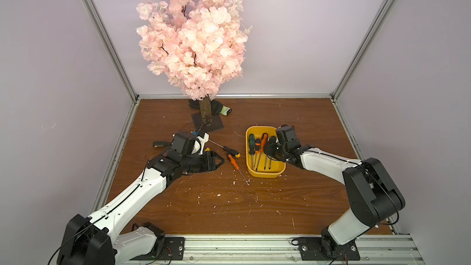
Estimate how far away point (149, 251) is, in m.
0.64
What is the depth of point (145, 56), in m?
0.62
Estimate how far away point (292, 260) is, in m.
0.73
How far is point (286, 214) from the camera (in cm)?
82.8
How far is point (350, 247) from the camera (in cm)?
74.5
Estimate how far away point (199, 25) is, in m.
0.57
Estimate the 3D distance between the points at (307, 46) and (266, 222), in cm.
84.4
